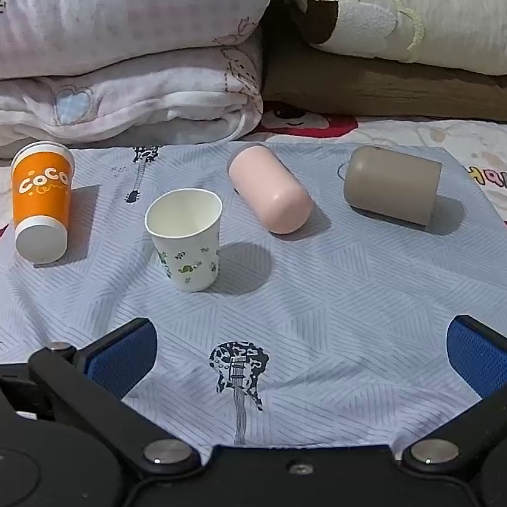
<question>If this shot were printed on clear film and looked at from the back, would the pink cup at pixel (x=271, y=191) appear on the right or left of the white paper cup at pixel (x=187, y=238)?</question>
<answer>left</answer>
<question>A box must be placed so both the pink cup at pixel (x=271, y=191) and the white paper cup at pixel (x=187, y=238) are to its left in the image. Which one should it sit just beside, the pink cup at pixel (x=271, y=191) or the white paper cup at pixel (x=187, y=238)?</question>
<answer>the pink cup</answer>
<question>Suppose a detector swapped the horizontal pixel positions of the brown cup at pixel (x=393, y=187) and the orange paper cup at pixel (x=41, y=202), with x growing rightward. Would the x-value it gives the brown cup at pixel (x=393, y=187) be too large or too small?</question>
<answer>too small</answer>
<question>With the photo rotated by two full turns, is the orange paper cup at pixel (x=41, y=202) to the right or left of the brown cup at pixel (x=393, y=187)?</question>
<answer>left</answer>
